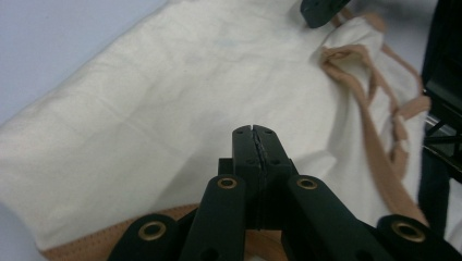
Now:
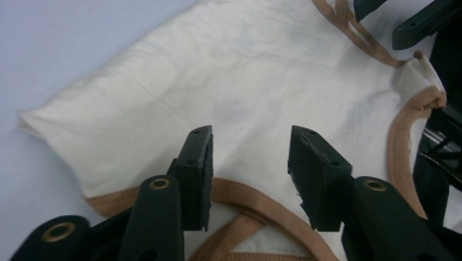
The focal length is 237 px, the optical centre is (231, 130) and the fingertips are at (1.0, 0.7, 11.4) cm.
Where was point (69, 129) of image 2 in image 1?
[16, 170]
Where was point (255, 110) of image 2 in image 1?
[238, 122]
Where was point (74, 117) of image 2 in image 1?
[24, 153]
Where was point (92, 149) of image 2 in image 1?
[47, 189]
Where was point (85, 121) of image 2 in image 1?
[38, 155]
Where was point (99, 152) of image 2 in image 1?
[56, 191]
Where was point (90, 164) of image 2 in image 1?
[44, 210]
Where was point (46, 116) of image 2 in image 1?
out of view
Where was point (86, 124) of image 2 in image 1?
[39, 159]
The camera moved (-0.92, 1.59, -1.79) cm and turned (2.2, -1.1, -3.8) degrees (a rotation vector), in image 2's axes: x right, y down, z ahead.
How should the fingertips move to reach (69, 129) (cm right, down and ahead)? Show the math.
Match in image 1: (16, 170)
Lens distortion: small
With the camera's turn undone = (16, 170) rotated by (-2.2, 1.1, 3.8) degrees = (20, 165)
Parallax in x = 20 - 69 = -49 px
Pixels from centre = 20 - 231 = -211 px
Depth = (focal length * move right - pixels from centre * move ahead) / parallax = (237 * (-0.92) - (-211) * (-1.79)) / (-49) = (-218.04 - 377.69) / (-49) = -595.73 / (-49) = 12.2 cm
Right of the camera = (x - centre x) * depth / focal length = (69 - 231) * 12.2 / 237 = -8.3 cm
Down from the camera = (y - centre y) * depth / focal length = (129 - 130) * 12.2 / 237 = -0.1 cm
Offset = (right, down, depth) - fingertips = (-8.3, -0.1, 12.2) - (1.0, 0.7, 11.4) = (-9.3, -0.8, 0.8) cm
Between the fingers? no
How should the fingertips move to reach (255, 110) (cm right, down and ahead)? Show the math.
Match in image 1: (238, 122)
Lens distortion: small
With the camera's turn undone = (238, 122) rotated by (-2.2, 1.1, 3.8) degrees = (243, 132)
Parallax in y = 132 - 110 = 22 px
Pixels from centre = 132 - 130 = 2 px
Depth = (focal length * move down - pixels from centre * move ahead) / parallax = (237 * 1.59 - 2 * (-1.79)) / 22 = (376.83 - (-3.58)) / 22 = 380.41 / 22 = 17.3 cm
Right of the camera = (x - centre x) * depth / focal length = (255 - 231) * 17.3 / 237 = 1.8 cm
Down from the camera = (y - centre y) * depth / focal length = (110 - 130) * 17.3 / 237 = -1.5 cm
Offset = (right, down, depth) - fingertips = (1.8, -1.5, 17.3) - (1.0, 0.7, 11.4) = (0.8, -2.2, 5.9) cm
Between the fingers? no
